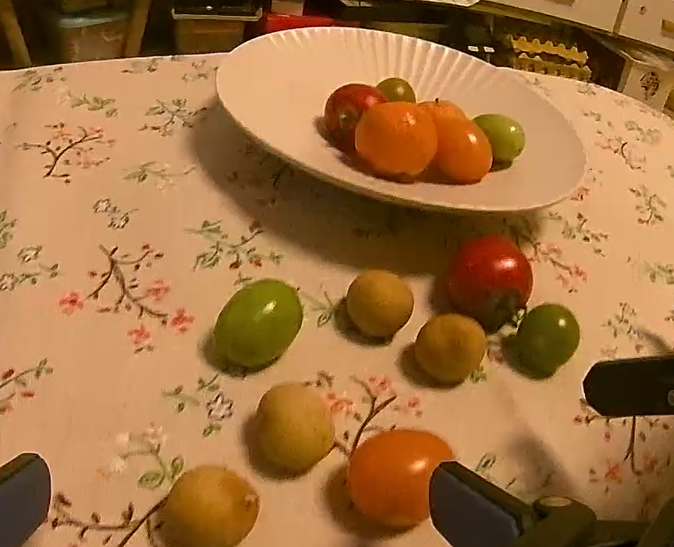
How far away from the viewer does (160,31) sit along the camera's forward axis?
119.2 centimetres

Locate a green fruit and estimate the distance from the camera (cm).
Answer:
(259, 324), 20.7 cm

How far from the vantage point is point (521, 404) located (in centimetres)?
22.5

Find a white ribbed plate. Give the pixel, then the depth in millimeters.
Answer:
(282, 102), 336 millimeters

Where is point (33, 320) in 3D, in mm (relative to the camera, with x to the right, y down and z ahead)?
(-117, 17, 209)

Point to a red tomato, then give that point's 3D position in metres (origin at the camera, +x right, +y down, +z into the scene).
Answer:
[487,278], at (0.062, 0.001, 0.240)

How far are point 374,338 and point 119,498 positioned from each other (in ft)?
0.39

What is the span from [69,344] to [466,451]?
153 millimetres

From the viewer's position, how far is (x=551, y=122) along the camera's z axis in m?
0.35

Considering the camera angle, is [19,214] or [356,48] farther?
[356,48]

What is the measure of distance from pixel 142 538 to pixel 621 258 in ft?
0.96

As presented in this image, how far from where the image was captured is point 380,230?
290 mm

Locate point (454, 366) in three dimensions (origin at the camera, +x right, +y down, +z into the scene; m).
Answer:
(0.045, 0.034, 0.219)

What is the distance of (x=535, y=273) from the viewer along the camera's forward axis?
0.932 ft

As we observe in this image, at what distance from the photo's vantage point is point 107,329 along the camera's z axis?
0.21 meters

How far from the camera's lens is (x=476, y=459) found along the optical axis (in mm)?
204

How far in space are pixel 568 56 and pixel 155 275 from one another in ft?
5.17

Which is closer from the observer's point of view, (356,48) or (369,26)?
(356,48)

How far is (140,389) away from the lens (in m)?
0.20

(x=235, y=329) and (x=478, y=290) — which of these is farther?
(x=478, y=290)
